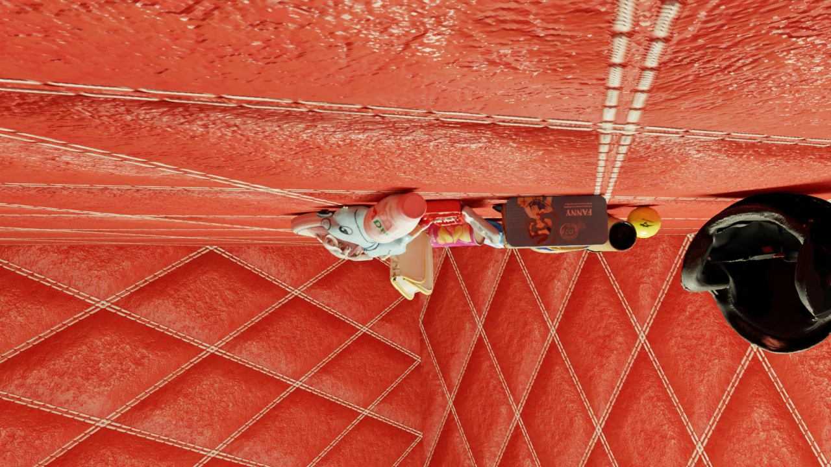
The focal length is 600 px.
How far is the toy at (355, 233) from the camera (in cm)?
109.7
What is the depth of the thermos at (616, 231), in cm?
123.3
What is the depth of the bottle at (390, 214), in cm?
93.3
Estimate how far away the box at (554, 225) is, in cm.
100.7
